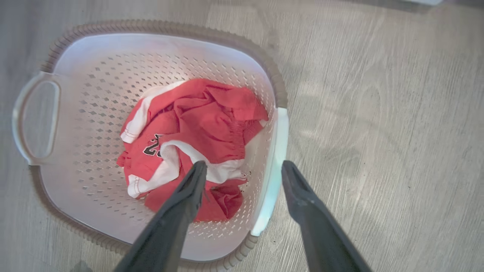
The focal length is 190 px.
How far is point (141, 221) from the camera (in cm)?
23.2
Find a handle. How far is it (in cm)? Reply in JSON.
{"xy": [44, 78], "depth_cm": 21.6}
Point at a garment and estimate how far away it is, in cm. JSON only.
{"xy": [195, 118], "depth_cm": 26.2}
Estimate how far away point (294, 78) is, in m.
0.307
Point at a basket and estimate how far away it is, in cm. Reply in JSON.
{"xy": [118, 57], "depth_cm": 25.7}
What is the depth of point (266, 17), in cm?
31.8
